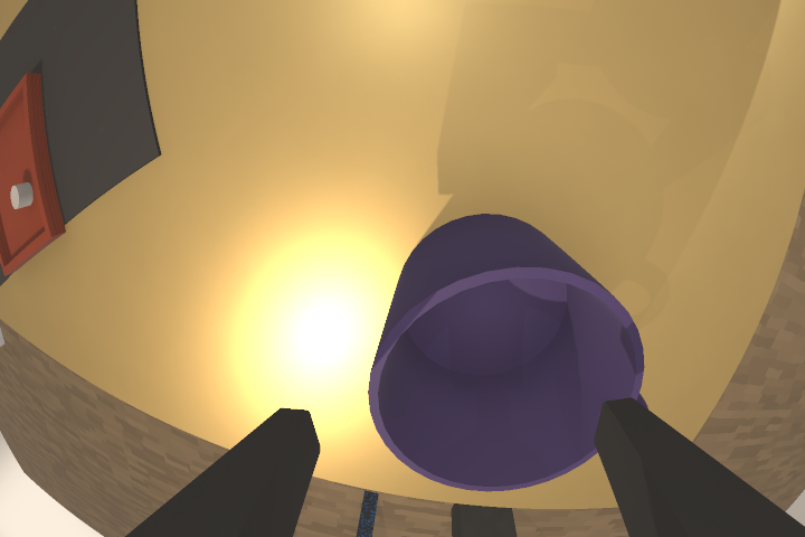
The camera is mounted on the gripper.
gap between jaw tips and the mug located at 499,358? Roughly 9.9 cm.
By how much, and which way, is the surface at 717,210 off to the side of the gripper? Right 14.8 cm.
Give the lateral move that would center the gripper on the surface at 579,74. Right 5.8 cm.
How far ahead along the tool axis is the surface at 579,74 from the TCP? Roughly 9.4 cm.
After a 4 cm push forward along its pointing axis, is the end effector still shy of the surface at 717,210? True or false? True.
